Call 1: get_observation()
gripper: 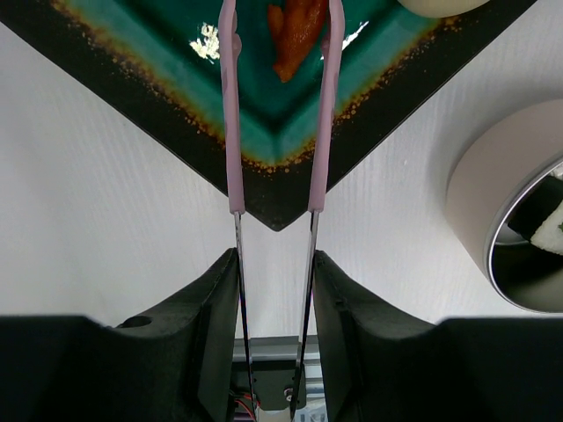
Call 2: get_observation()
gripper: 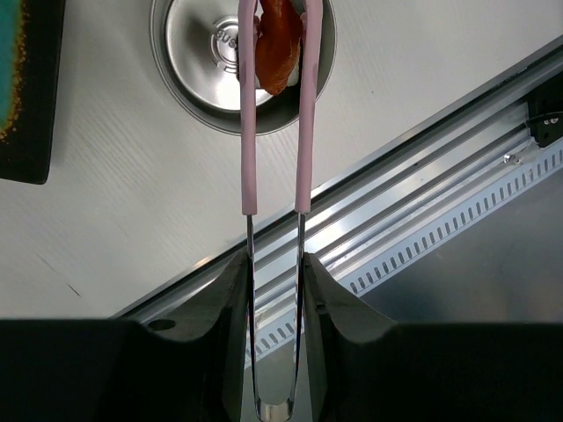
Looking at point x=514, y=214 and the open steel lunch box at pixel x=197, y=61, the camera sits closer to the open steel lunch box at pixel x=197, y=61.
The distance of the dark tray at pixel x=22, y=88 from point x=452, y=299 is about 504 mm.
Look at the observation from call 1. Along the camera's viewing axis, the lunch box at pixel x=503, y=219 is 169 mm out.
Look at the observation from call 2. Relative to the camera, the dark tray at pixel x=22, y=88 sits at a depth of 220 mm.
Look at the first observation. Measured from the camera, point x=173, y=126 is 185 mm away.
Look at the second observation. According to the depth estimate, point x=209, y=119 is 227 mm from the camera.
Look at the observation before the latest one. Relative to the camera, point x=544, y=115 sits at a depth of 181 mm.
